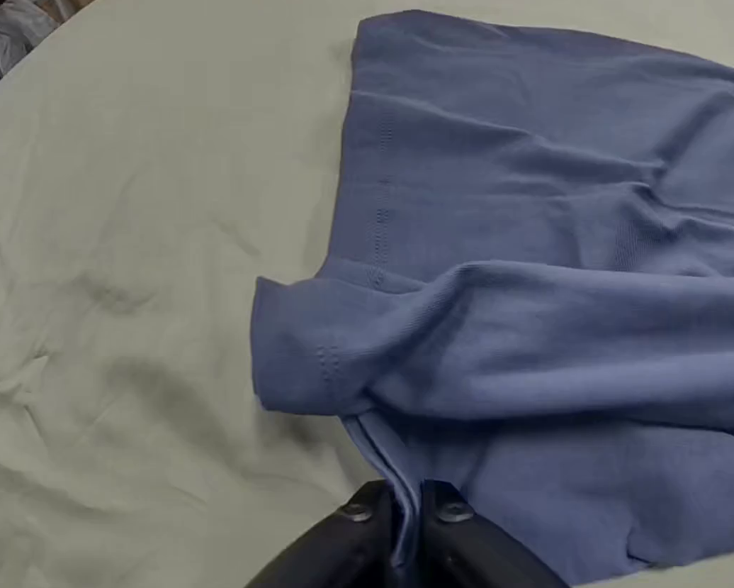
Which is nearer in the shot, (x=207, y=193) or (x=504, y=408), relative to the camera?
(x=504, y=408)

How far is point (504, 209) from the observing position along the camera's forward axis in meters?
0.18

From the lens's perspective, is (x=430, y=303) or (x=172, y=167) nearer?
(x=430, y=303)

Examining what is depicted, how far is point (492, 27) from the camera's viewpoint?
23.0cm

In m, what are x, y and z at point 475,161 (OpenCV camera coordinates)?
(0.053, -0.067, 0.190)

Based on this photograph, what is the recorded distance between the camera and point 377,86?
0.21m

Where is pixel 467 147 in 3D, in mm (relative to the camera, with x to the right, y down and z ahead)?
(50, -75, 192)

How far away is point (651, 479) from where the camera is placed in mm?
128

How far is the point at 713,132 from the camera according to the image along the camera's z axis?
0.613 feet

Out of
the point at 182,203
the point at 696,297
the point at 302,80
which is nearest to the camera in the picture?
the point at 696,297

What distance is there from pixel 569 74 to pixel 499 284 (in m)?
0.18

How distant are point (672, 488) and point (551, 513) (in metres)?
0.06

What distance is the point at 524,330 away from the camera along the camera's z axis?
0.14 metres

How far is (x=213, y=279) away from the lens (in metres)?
0.16

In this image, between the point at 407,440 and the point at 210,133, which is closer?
the point at 407,440

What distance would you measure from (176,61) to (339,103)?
0.18m

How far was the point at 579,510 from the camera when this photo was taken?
5.18 inches

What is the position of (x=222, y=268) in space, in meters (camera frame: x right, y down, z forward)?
(-0.060, -0.011, 0.162)

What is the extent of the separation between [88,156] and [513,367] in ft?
0.93

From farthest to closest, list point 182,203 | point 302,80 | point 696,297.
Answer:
point 302,80
point 182,203
point 696,297

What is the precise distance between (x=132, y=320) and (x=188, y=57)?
0.792 ft

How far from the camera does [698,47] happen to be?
0.24 m

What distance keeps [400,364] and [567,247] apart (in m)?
0.10
